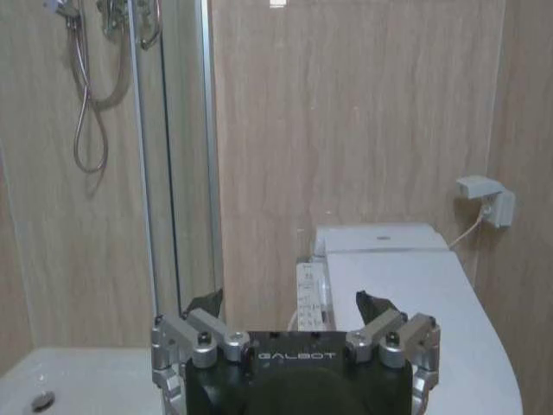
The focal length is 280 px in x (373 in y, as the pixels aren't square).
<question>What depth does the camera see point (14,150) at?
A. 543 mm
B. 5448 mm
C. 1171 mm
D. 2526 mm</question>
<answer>C.</answer>
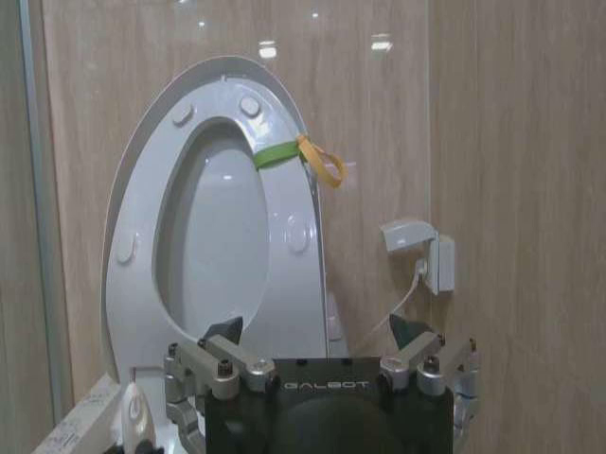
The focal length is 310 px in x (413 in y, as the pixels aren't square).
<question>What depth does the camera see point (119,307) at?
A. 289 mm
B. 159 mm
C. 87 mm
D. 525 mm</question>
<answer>D.</answer>
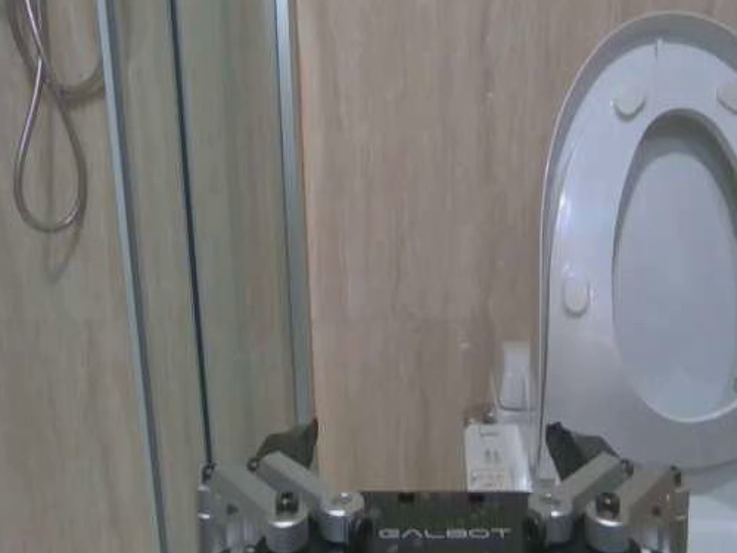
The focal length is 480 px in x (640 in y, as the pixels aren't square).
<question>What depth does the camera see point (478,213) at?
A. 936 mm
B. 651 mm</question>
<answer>A.</answer>
